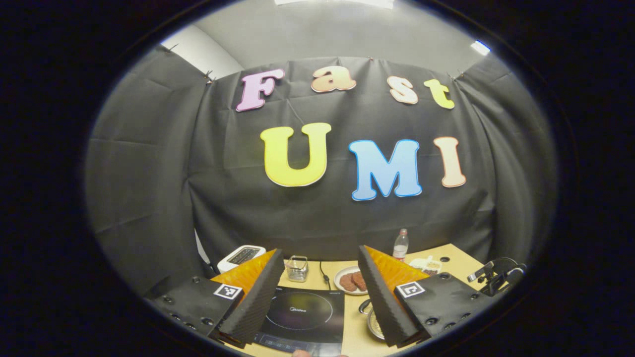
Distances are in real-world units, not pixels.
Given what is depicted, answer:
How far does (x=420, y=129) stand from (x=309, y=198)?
28.61 inches

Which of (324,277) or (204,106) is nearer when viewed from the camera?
(324,277)

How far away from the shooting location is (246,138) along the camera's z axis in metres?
0.778

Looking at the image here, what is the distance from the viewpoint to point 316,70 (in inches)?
30.64

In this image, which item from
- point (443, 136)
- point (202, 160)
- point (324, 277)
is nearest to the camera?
point (324, 277)

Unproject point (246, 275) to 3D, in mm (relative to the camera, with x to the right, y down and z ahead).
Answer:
(-50, 78, 86)

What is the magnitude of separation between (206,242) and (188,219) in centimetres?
24.6

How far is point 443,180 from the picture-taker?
646mm

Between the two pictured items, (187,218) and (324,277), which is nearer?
(324,277)

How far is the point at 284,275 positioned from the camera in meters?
0.611

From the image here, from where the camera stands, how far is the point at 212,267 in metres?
0.798

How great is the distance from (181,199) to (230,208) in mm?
327

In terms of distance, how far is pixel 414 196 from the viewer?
2.215 feet

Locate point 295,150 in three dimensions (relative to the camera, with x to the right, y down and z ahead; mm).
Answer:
(-104, -166, 766)

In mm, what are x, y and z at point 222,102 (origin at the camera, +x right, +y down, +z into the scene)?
(-638, -599, 814)

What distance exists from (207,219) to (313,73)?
1.220 meters

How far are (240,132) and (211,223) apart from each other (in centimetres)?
64.7

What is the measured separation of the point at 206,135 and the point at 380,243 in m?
1.246

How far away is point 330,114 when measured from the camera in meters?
0.749

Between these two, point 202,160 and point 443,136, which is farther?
point 202,160

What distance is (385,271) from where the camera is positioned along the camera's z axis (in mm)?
89

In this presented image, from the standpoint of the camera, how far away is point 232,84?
0.818m

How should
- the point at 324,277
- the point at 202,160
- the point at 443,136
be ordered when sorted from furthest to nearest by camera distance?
the point at 202,160 → the point at 443,136 → the point at 324,277
